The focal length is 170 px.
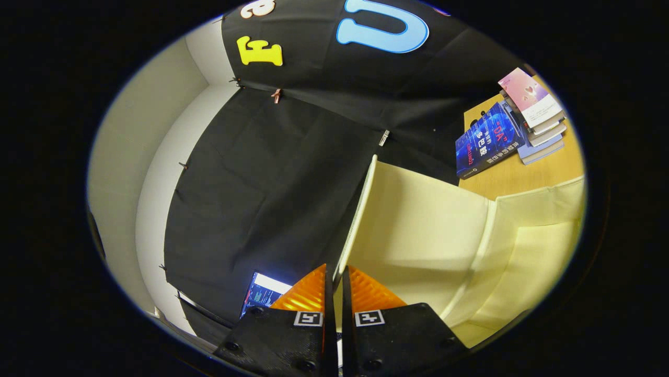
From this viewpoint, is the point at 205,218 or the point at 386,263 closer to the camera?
the point at 386,263

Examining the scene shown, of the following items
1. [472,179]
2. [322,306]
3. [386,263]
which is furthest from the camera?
[472,179]

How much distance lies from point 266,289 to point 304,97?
1.197 metres

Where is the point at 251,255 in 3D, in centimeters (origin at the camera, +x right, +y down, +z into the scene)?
(-49.0, 38.1, 80.6)

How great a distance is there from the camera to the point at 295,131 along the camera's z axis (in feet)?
2.850

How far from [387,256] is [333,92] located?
2.985 feet

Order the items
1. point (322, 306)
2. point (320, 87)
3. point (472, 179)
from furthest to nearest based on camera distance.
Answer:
1. point (320, 87)
2. point (472, 179)
3. point (322, 306)

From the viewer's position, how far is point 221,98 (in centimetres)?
90.3

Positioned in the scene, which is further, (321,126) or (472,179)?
(321,126)

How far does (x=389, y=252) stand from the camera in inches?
6.46

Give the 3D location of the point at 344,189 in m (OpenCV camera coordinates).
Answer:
(0.025, -0.031, 0.845)

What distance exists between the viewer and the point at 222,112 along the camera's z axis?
2.911 ft

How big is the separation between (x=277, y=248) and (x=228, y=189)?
480 mm

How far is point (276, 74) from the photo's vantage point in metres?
0.667

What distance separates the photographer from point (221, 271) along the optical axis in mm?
783

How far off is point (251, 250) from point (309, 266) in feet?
1.114

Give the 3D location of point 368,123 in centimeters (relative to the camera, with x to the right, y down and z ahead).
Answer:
(15.9, -45.0, 85.2)

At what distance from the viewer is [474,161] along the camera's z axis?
37.5 cm

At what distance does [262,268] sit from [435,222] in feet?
3.044

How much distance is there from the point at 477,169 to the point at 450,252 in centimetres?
36.9

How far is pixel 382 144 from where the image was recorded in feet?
2.845

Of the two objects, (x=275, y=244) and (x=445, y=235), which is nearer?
(x=445, y=235)

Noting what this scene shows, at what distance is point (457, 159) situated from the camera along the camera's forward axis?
1.579 ft
